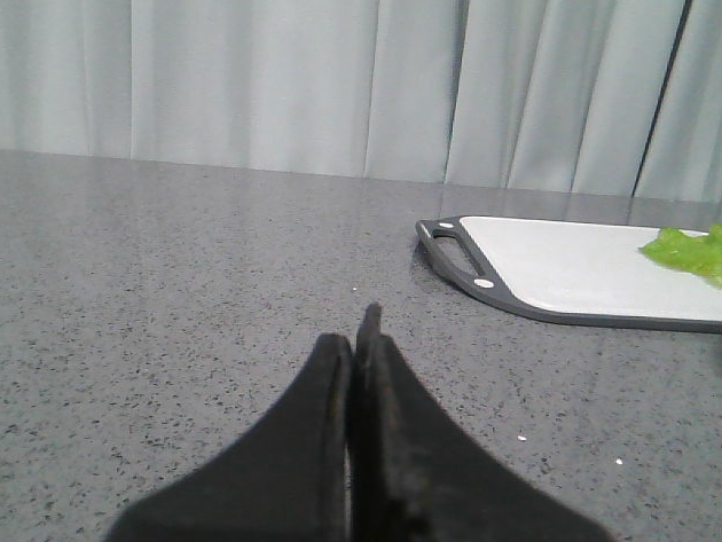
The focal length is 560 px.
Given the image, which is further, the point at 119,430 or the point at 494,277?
the point at 494,277

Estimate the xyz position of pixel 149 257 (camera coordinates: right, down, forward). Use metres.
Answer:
(-0.166, -0.011, 0.443)

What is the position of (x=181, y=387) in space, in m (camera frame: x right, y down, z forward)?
(-0.090, 0.059, 0.288)

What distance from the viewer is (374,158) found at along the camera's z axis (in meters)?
0.764

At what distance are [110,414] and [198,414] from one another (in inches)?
1.55

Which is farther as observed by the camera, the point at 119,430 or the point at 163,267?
the point at 163,267

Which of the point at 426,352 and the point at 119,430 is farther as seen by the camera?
the point at 426,352

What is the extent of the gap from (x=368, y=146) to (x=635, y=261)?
0.374 m

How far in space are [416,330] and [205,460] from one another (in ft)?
0.546

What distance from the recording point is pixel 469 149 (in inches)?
30.16

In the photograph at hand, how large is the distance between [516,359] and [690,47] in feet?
2.040

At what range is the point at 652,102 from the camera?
2.495 feet

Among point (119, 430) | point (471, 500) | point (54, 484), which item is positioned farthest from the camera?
point (119, 430)

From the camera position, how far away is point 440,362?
1.089ft

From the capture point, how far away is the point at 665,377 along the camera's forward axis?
339mm

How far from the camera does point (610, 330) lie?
1.290 feet

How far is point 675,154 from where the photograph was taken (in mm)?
798

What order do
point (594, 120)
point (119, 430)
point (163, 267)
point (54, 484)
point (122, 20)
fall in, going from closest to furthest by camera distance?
point (54, 484)
point (119, 430)
point (163, 267)
point (122, 20)
point (594, 120)

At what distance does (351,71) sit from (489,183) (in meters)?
0.249

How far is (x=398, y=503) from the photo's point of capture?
6.8 centimetres

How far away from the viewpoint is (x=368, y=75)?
715 millimetres

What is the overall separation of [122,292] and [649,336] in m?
0.360

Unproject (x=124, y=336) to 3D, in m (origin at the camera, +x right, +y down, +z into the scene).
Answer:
(-0.137, 0.038, 0.330)
